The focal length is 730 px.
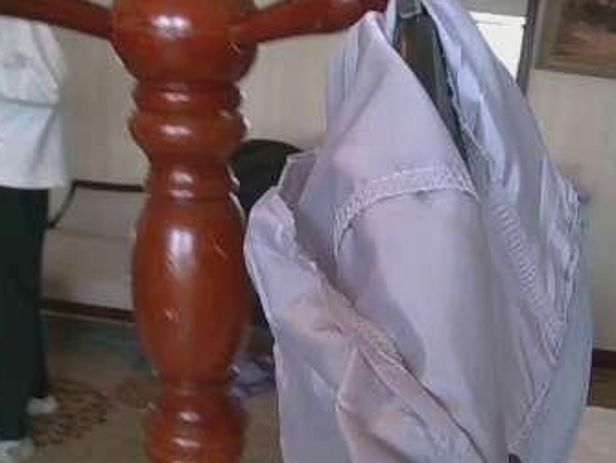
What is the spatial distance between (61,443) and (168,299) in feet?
7.58

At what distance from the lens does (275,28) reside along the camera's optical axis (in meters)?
0.42

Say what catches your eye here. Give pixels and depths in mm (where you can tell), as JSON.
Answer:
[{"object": "slim black hanger", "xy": [423, 45]}, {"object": "glossy dark-red turned-wood coat stand", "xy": [187, 238], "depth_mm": 467}]

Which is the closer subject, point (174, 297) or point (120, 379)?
point (174, 297)

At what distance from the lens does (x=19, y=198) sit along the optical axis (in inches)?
93.57

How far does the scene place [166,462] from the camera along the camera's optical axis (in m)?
0.51

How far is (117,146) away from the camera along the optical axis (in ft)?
12.35

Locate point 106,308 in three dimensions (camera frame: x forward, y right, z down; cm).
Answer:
(309.4, -82.6, 32.6)

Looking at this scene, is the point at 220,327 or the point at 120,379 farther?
the point at 120,379

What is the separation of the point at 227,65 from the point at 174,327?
0.17 meters

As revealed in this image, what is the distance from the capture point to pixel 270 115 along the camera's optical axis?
3598mm

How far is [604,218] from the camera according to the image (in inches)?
134.24

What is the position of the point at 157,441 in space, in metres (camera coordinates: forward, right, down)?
(0.507, -0.104, 0.146)

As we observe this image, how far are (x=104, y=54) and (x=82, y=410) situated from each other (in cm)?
175.3

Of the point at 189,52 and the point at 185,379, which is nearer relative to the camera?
the point at 189,52

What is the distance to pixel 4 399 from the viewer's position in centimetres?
240.4

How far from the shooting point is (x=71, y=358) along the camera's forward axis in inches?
126.89

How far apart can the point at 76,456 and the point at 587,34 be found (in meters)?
2.73
